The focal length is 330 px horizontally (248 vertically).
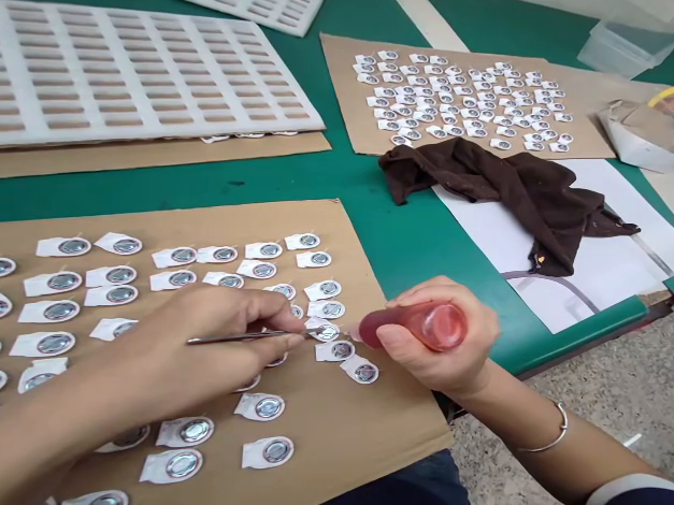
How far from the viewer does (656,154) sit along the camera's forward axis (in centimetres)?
45.8

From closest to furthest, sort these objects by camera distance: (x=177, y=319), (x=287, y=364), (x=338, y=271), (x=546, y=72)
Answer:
(x=177, y=319) < (x=287, y=364) < (x=338, y=271) < (x=546, y=72)

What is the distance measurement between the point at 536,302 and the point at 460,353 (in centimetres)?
19.2

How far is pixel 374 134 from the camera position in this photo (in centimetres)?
43.6

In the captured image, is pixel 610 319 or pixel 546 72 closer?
pixel 610 319

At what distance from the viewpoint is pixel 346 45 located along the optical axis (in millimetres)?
532

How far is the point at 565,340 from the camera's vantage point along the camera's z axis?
0.976 ft

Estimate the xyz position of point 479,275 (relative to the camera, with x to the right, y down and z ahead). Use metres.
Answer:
(0.150, 0.032, 0.331)

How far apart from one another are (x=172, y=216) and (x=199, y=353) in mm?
219

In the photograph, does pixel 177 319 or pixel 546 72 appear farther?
pixel 546 72

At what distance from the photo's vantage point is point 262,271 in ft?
1.016

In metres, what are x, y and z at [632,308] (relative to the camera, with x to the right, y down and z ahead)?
(0.351, 0.089, 0.331)

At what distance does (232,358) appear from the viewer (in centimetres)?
16.9

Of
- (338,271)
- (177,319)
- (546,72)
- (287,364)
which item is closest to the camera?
(177,319)

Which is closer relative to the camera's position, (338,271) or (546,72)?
(338,271)

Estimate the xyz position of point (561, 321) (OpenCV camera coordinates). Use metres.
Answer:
(0.235, 0.097, 0.307)

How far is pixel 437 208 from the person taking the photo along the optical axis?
1.265 ft

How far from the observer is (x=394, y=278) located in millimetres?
320

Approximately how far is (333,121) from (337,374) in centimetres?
39.0

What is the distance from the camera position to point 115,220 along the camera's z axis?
1.091 feet

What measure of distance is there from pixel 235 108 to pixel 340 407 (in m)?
0.408

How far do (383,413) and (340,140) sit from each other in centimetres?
38.8

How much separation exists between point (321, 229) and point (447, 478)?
410 mm
